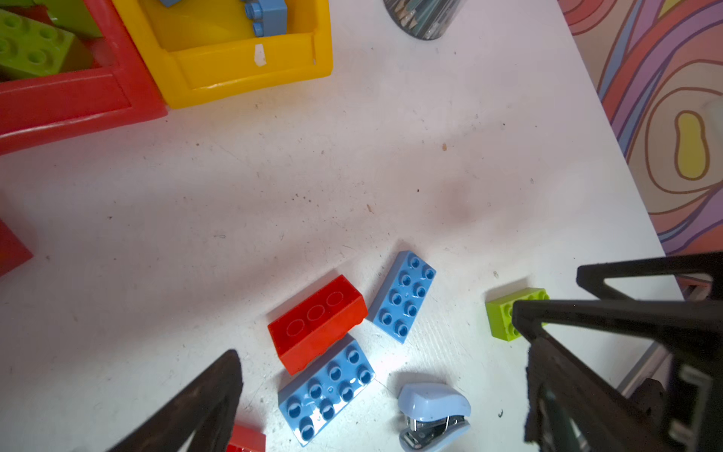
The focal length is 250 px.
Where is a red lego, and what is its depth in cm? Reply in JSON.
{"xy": [307, 330], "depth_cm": 16.7}
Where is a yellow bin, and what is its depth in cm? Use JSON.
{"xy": [207, 58], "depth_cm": 15.9}
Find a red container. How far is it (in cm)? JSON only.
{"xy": [71, 104], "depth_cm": 13.7}
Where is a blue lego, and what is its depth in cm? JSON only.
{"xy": [312, 399], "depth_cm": 16.8}
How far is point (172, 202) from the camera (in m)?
0.179
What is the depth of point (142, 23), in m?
0.133
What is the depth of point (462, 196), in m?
0.266
